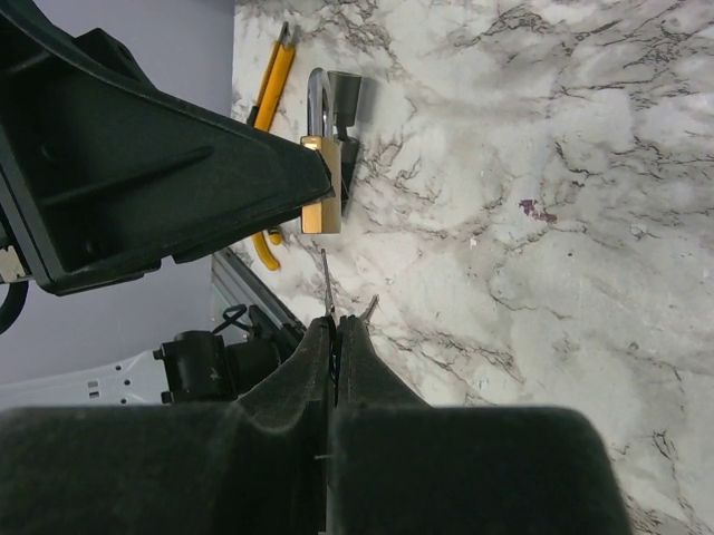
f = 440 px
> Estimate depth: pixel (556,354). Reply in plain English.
From the look of it, pixel (556,354) is 24.7 cm from the camera.
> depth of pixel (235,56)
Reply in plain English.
The scene depth at pixel (235,56) is 59.9 cm.
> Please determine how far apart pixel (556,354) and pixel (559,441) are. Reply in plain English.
As the crow flies, pixel (556,354) to pixel (559,441) is 24.0 cm.
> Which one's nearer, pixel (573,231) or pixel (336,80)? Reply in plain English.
Looking at pixel (573,231) and pixel (336,80), what sits nearer the lens is pixel (573,231).
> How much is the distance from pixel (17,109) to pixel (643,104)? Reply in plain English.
In the real scene, pixel (17,109) and pixel (643,104) are separated by 24.1 cm, point to point.
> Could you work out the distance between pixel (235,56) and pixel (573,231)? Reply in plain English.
Going straight from pixel (235,56) to pixel (573,231) covers 54.1 cm.
